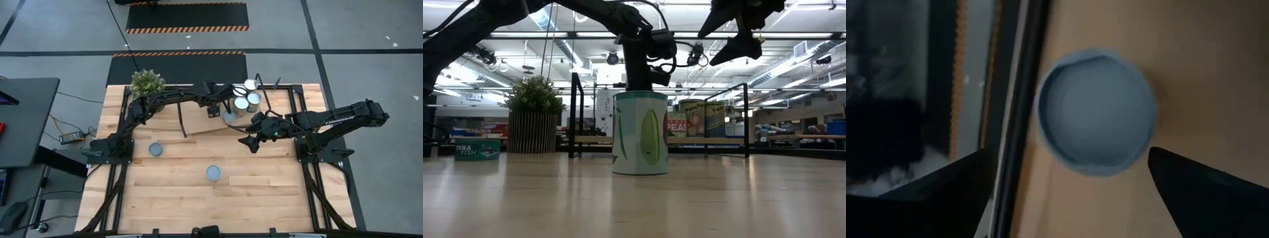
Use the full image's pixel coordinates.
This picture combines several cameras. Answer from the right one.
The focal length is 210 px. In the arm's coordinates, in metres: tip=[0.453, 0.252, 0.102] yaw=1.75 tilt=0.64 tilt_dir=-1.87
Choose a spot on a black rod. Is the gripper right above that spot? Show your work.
Black rod: at (1021, 112)
Spot straight below the gripper: (1119, 140)
Error right in the image ≈ -0.124 m
Error up in the image ≈ 0.019 m
Image right, in the arm's axes = (cos(yaw), sin(yaw)) = (cos(1.75), sin(1.75)) = (-0.178, 0.984)
Image up, in the arm's axes = (-sin(yaw), cos(yaw)) = (-0.984, -0.178)
Move = error right × image right + error up × image up = -0.124 × (-0.178, 0.984) + 0.019 × (-0.984, -0.178) = (0.003, -0.125) m
Goal = tip + move = (0.453, 0.252) + (0.003, -0.125) = (0.456, 0.127) m
Distance to move = √(0.003² + (-0.125)²) = 0.125 m
Lined up (within 0.02 m)? 0.125 ≥ 0.02, so no
